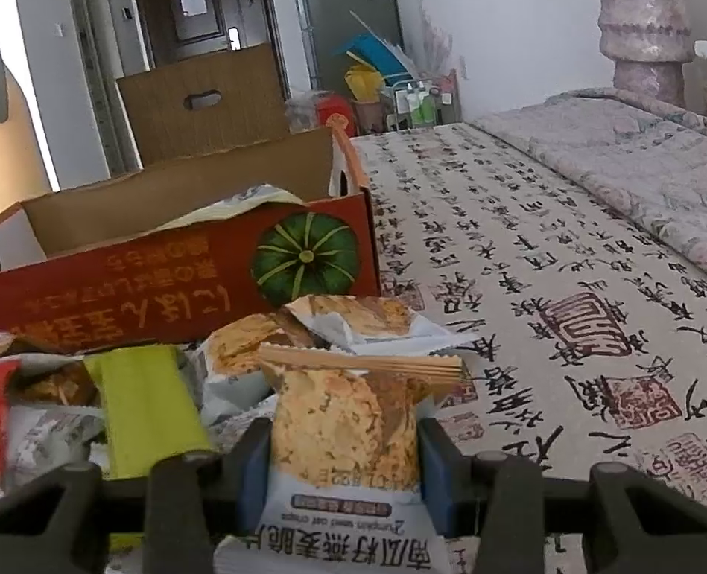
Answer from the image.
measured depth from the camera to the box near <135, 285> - 0.292 metres
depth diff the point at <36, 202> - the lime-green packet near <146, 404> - 0.276 metres
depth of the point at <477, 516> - 0.090 metres
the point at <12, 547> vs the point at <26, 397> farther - the point at <26, 397>
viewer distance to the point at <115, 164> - 3.494 metres
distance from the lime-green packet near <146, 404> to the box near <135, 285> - 0.106 metres
